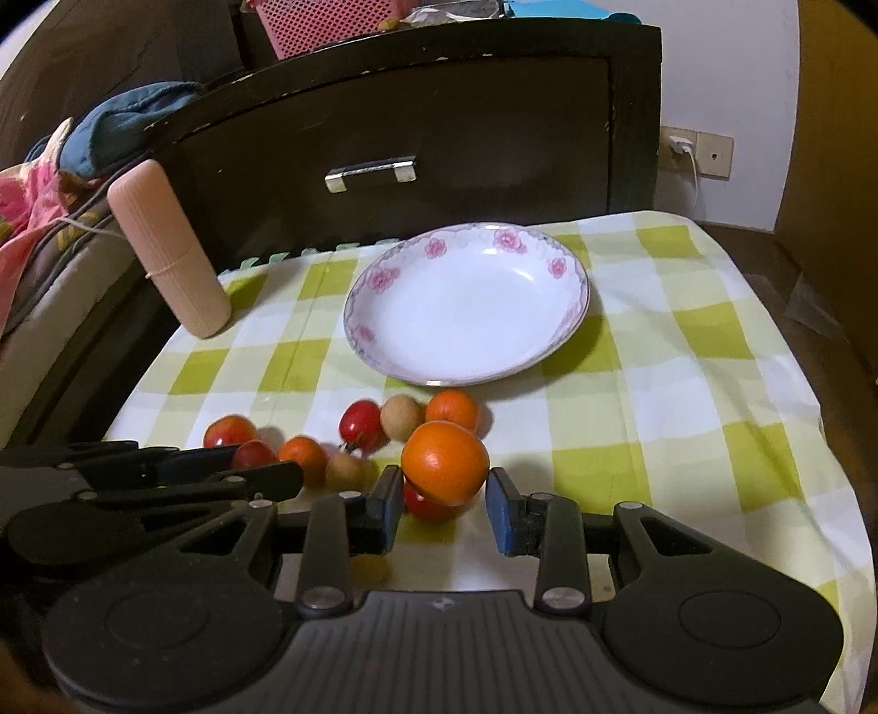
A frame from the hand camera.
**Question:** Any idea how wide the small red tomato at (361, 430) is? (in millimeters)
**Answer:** The estimated width of the small red tomato at (361, 430) is 27 mm.

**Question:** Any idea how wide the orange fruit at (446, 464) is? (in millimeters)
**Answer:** The estimated width of the orange fruit at (446, 464) is 30 mm.

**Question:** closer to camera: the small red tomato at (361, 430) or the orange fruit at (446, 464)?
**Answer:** Measured from the camera, the closer of the small red tomato at (361, 430) and the orange fruit at (446, 464) is the orange fruit.

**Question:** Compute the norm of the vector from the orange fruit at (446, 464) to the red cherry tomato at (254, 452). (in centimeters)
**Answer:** As the crow flies, the orange fruit at (446, 464) to the red cherry tomato at (254, 452) is 10.8 cm.

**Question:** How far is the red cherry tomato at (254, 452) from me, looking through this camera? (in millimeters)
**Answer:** The distance from the camera to the red cherry tomato at (254, 452) is 188 mm.

